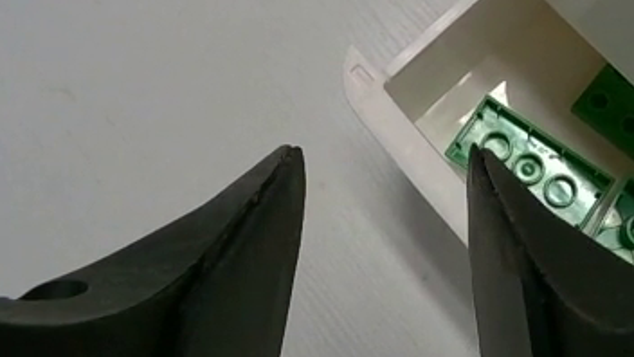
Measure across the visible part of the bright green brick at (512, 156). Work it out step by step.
True span ≈ 6.3 cm
Endpoints: (465, 125), (595, 210)
Span in pixels = √((595 − 465)² + (210 − 125)²) = 155 px
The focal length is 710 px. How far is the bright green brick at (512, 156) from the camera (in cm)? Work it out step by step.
Distance = focal length × true span ÷ span in pixels = 710 × 6.3 ÷ 155 = 28.9 cm
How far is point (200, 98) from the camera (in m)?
0.422
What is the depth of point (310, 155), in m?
0.404
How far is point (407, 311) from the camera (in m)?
0.374
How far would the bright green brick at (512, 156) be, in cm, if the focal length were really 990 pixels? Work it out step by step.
Distance = focal length × true span ÷ span in pixels = 990 × 6.3 ÷ 155 = 40.2 cm
